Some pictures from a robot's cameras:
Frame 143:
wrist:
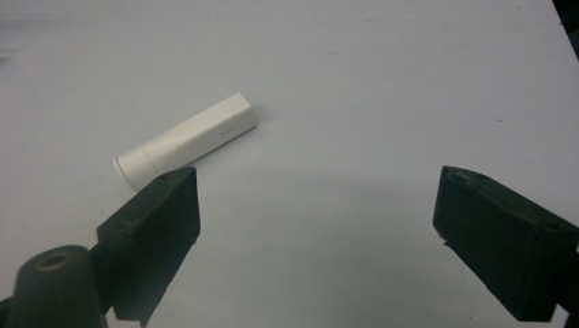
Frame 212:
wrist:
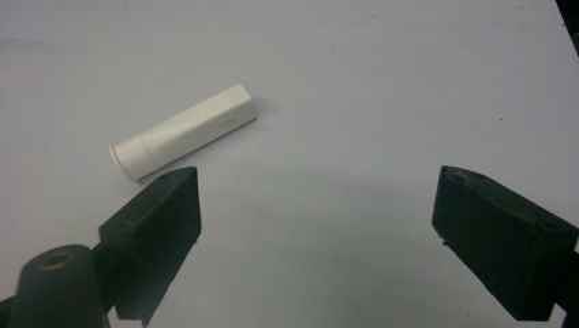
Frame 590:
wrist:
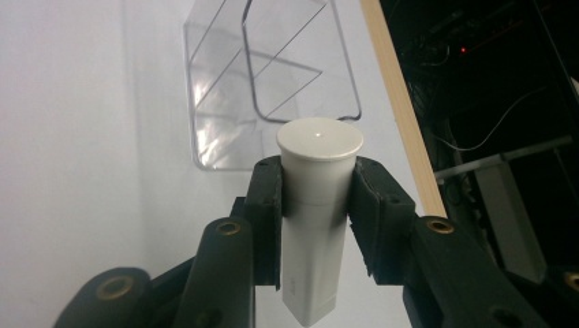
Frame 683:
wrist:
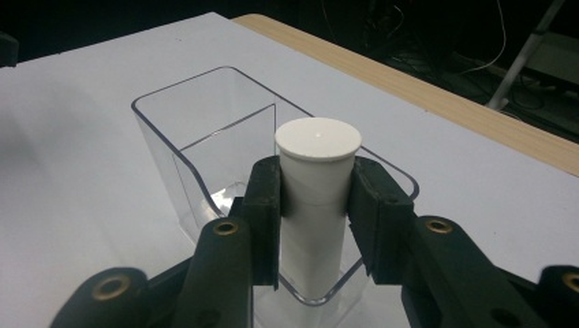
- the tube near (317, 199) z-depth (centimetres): 9.0
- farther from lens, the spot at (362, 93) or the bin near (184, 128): spot at (362, 93)
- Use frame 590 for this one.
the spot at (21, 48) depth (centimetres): 16.6
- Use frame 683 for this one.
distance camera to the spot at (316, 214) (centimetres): 9.4
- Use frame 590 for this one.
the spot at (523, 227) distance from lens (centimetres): 131.1
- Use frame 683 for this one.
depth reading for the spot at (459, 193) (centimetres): 23.6
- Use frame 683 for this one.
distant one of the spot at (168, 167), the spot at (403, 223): spot at (168, 167)
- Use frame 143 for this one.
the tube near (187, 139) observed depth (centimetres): 18.1
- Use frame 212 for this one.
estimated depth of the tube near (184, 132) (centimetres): 17.7
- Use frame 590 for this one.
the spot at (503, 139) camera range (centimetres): 146.4
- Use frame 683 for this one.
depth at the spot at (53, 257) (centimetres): 19.3
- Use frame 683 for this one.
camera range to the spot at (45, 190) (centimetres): 23.1
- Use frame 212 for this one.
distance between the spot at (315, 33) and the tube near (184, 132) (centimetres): 14.0
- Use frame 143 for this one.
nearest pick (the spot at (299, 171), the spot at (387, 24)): spot at (299, 171)
